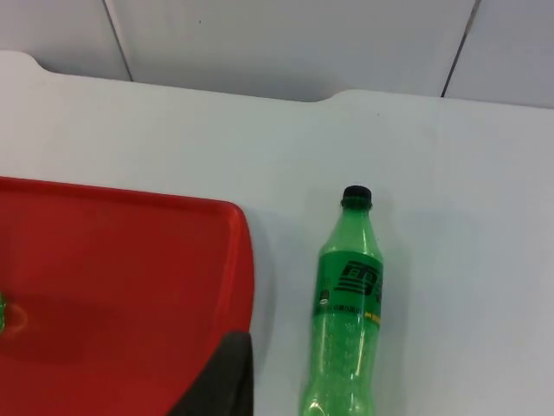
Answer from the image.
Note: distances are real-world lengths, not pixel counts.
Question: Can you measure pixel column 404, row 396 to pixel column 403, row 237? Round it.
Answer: 6 inches

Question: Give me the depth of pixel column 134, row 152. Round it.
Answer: 24 inches

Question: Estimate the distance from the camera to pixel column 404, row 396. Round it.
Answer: 19 inches

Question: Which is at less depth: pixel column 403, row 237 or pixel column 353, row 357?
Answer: pixel column 353, row 357

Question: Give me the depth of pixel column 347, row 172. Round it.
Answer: 23 inches

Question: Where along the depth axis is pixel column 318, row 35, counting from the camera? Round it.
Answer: 23 inches

